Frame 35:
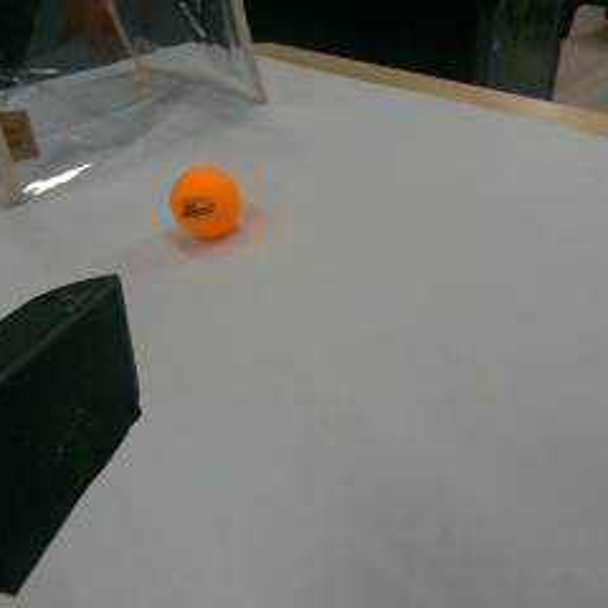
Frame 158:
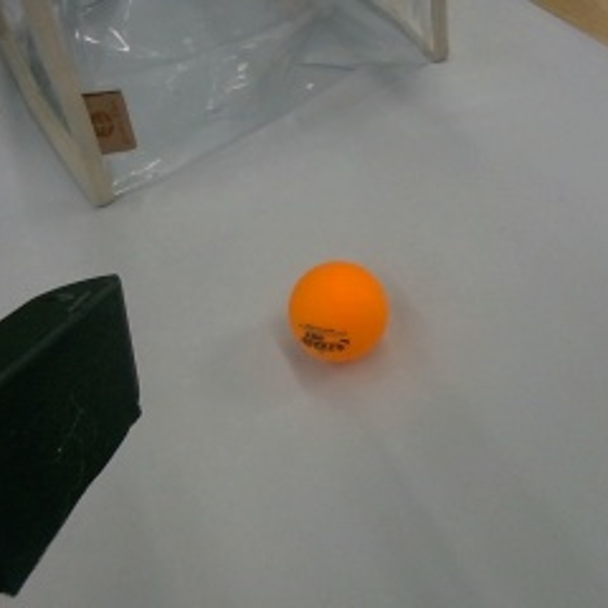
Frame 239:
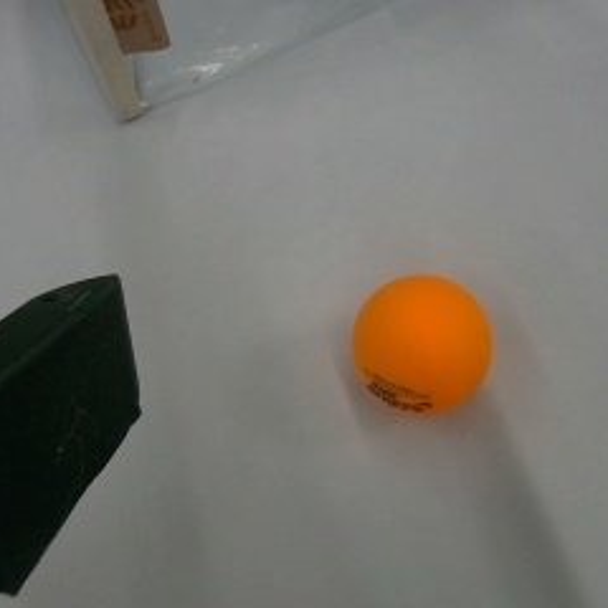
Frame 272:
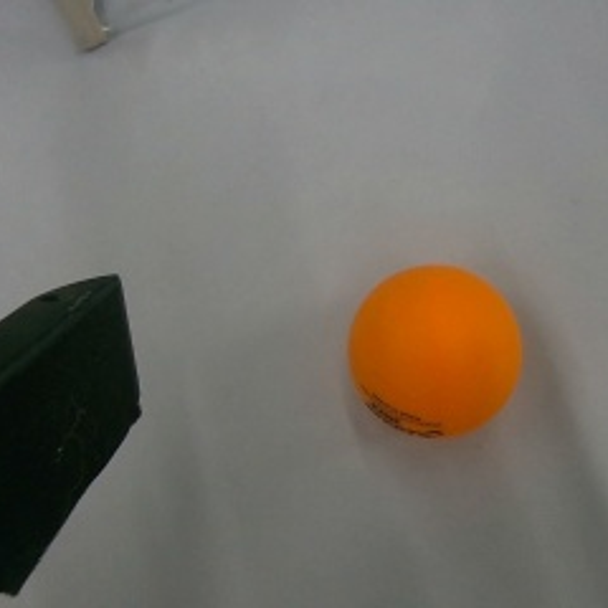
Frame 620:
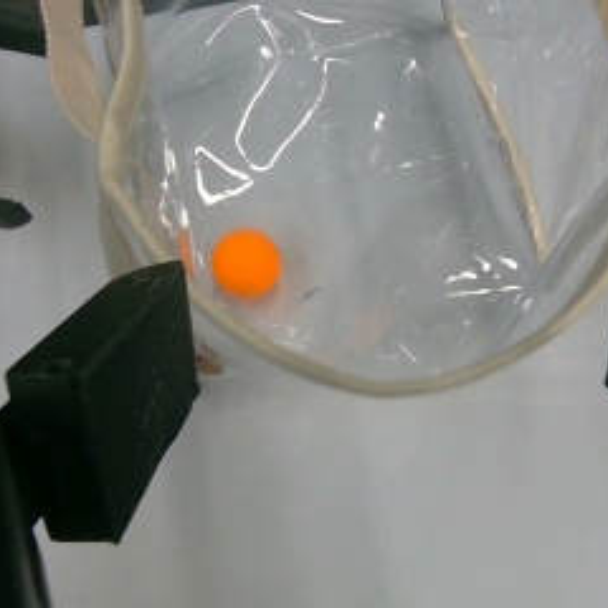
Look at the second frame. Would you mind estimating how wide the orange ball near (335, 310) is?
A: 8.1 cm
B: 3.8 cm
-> B
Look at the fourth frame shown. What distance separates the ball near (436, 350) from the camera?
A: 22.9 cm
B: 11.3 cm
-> B
